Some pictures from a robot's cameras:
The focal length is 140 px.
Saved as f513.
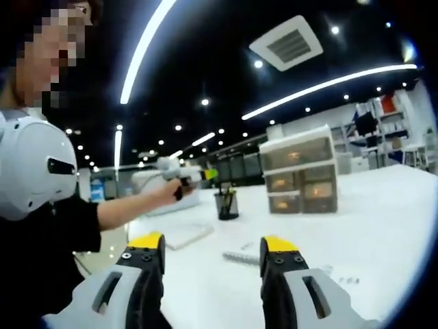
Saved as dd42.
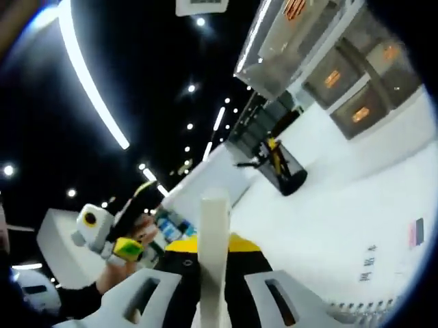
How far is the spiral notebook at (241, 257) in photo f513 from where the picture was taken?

21.9 centimeters, roughly.

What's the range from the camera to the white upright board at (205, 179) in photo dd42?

Its depth is about 64.2 centimeters.

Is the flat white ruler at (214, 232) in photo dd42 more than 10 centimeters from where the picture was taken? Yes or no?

no

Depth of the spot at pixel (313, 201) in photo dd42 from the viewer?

It's about 18.5 centimeters away.

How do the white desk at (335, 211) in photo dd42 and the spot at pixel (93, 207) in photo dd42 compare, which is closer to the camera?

Should be the white desk at (335, 211) in photo dd42.

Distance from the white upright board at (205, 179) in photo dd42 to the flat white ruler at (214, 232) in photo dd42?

My estimate is 57.9 centimeters.

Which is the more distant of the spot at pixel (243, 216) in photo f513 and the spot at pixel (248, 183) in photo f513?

The spot at pixel (248, 183) in photo f513 lies farther out.

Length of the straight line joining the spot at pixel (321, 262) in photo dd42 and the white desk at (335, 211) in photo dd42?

Roughly 6.6 centimeters.

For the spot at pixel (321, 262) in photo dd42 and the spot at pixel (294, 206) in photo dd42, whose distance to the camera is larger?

I think the spot at pixel (294, 206) in photo dd42.

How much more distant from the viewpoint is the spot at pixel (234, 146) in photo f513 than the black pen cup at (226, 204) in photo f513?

It's 529.9 centimeters deeper.

